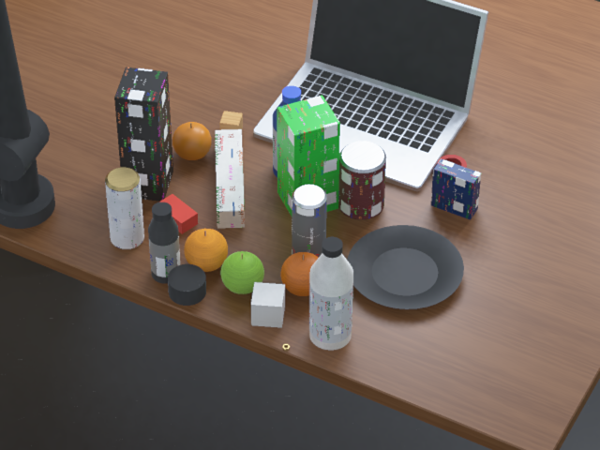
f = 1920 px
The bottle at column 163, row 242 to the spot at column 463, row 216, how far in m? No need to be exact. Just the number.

0.5

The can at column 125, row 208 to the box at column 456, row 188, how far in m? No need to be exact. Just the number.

0.5

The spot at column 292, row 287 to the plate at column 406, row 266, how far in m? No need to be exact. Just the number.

0.2

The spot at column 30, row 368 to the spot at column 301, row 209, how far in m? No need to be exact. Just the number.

1.3

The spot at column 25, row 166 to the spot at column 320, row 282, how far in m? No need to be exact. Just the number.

0.5

